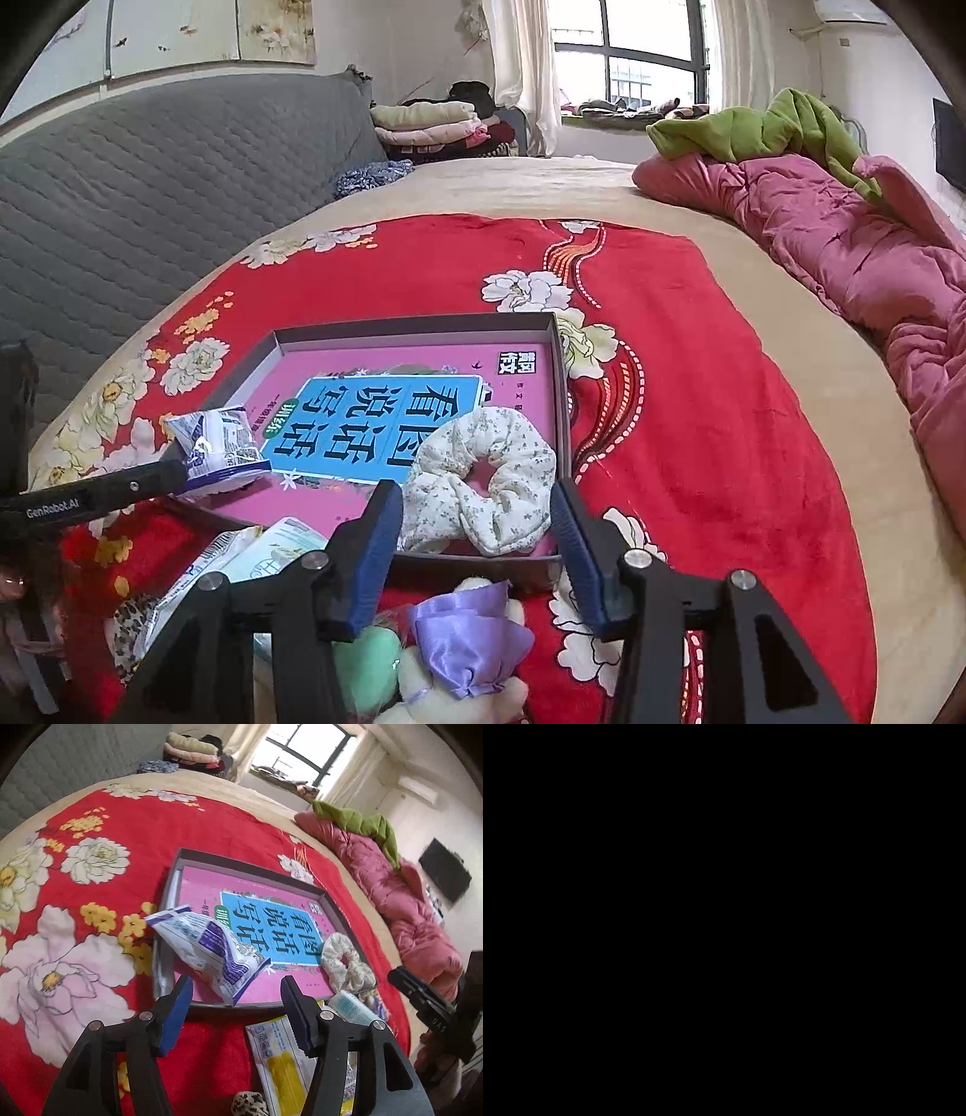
The pale blue tissue pack @ column 350, row 1009 and the red flowered blanket @ column 181, row 824: which is further from the camera? Answer in JSON.
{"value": "red flowered blanket"}
Let me know whether the shallow grey tray @ column 343, row 917 is farther from the camera than 20 in. Answer in JSON.
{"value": false}
how about the spot at column 136, row 953, is it farther than 3 in from the camera
Answer in JSON.
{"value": true}
Given 6 in, is the spot at column 340, row 937 nearer the camera than that? Answer in JSON.
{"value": false}
How far into the scene is the spot at column 279, row 843, counting from the camera? Report lengths in inches. Answer in JSON.
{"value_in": 19.5}
what depth is the spot at column 279, row 937 at
Report lengths in inches. Answer in JSON.
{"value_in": 9.8}
